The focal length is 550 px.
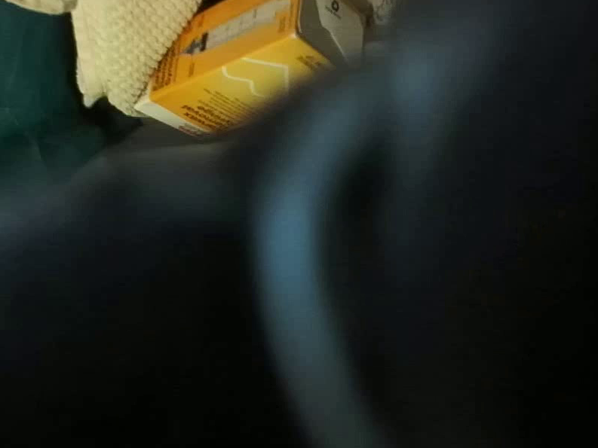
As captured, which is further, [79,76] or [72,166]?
[72,166]

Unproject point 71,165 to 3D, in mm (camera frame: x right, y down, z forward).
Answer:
(-150, -39, 396)

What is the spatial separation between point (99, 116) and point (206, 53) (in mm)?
129

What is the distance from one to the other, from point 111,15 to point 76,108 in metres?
0.098

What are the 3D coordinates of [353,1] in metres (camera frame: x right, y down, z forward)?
(0.027, -0.109, 0.274)

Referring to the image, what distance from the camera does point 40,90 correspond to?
351 mm

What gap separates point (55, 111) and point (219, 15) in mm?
131

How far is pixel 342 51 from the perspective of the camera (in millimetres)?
274

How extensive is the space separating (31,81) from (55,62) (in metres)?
0.018

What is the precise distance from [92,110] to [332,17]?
19.6 cm

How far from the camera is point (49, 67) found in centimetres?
34.8

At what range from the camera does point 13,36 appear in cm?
32.7

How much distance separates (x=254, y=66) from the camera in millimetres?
283

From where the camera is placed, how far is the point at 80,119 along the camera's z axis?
15.10 inches

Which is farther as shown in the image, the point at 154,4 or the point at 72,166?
the point at 72,166

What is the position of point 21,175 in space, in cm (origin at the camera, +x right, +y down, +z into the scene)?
(-17.3, -3.0, 38.0)

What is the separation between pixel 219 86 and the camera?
0.305 m

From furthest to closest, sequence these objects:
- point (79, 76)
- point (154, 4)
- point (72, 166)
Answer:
point (72, 166), point (79, 76), point (154, 4)

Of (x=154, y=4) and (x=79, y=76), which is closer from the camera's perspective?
(x=154, y=4)

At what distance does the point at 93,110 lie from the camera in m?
0.391

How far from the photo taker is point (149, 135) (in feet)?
1.263

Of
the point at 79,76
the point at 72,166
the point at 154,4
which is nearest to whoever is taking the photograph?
the point at 154,4

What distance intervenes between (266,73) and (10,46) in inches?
5.75
